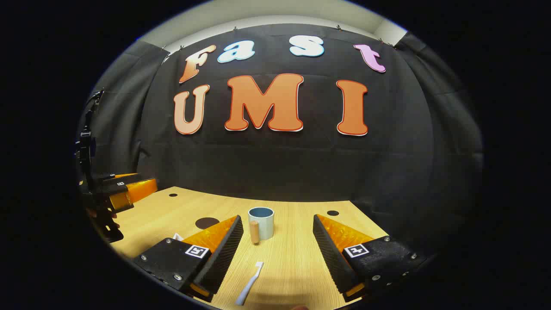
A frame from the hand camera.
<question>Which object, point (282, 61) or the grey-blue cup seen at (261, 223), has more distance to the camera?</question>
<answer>Point (282, 61) is more distant.</answer>
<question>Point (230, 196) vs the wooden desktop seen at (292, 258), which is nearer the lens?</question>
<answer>Looks like the wooden desktop seen at (292, 258).</answer>
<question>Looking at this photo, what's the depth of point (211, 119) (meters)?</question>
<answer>Around 0.605 m.</answer>
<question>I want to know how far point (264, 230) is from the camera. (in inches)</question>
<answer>Maybe 13.0 in.</answer>
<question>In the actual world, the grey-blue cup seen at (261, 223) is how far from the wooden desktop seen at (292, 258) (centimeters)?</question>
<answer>Somewhere around 13.7 cm.</answer>
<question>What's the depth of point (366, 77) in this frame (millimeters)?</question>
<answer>It's roughly 463 mm from the lens.</answer>
